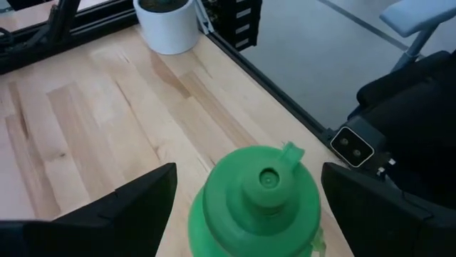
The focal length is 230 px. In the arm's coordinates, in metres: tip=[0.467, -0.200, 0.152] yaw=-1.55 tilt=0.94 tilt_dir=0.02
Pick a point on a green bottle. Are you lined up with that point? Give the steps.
Green bottle: pixel (254, 218)
Going straight down, the gripper lands at: (251, 171)
Error right in the image ≈ -0.003 m
Error up in the image ≈ -0.026 m
Image right, in the arm's axes = (cos(yaw), sin(yaw)) = (cos(-1.55), sin(-1.55)) = (0.021, -1.000)
Image up, in the arm's axes = (-sin(yaw), cos(yaw)) = (1.000, 0.021)
Move = error right · image right + error up · image up = -0.003 · (0.021, -1.000) + (-0.026) · (1.000, 0.021) = (-0.026, 0.002) m
New position = tip + move = (0.467, -0.200) + (-0.026, 0.002) = (0.441, -0.198) m
Length of the move = √((-0.026)² + 0.002²) = 0.026 m
Lined up (within 0.02 m)? 0.026 ≥ 0.02, so no
